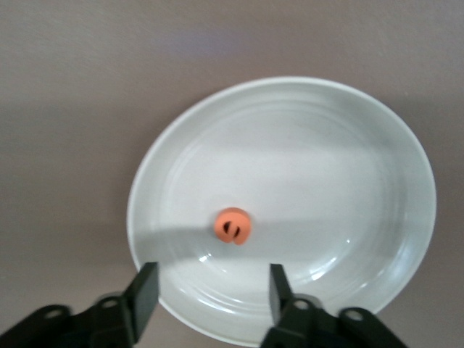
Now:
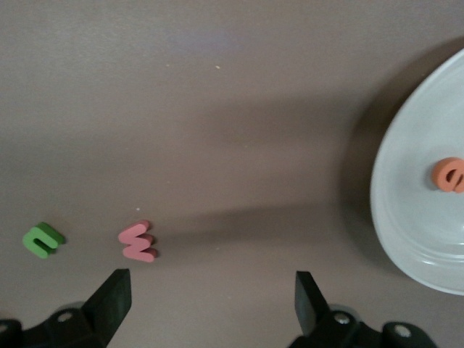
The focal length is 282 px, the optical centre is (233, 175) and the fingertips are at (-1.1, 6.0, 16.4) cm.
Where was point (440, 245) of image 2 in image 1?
[231, 290]
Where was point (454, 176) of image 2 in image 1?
[230, 228]
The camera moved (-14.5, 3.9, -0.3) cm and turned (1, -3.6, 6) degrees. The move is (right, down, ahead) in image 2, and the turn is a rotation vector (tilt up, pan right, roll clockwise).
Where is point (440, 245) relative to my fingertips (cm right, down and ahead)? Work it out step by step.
Match in image 1: (231, 290)
Lens distortion: small
With the camera's turn undone = (231, 290) rotated by (-1, 3.6, -6) degrees = (261, 295)
Disparity in x = 261 − 440 = -179 px
Pixels from centre = 261 − 233 = 28 px
Depth = (focal length × move right − pixels from centre × move ahead) ÷ disparity = (282 × (-14.5) − 28 × (-0.3)) ÷ (-179) = (-4089 − (-8.4)) ÷ (-179) = -4080.6 ÷ (-179) = 22.8 cm
Right of the camera ≈ 17.0 cm
Down from the camera ≈ 5.8 cm
From the fingertips = (right, down, depth) − fingertips = (17.0, 5.8, 22.8) − (-1.1, 6.0, 16.4) = (18.1, -0.2, 6.4) cm
Is that point where the fingertips would close? no
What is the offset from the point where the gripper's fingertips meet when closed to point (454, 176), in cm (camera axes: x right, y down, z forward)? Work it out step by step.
Match in image 1: (230, 228)
Lens distortion: small
With the camera's turn undone = (230, 228) rotated by (-1, 3.6, -6) degrees = (254, 232)
Disparity in x = 254 − 454 = -200 px
Pixels from centre = 254 − 233 = 21 px
Depth = (focal length × move right − pixels from centre × move ahead) ÷ disparity = (282 × (-14.5) − 21 × (-0.3)) ÷ (-200) = (-4089 − (-6.3)) ÷ (-200) = -4082.7 ÷ (-200) = 20.4 cm
Right of the camera ≈ 16.2 cm
Down from the camera ≈ 0.1 cm
From the fingertips = (right, down, depth) − fingertips = (16.2, 0.1, 20.4) − (-1.1, 6.0, 16.4) = (17.3, -5.9, 4.0) cm
Is that point where the fingertips would close? no
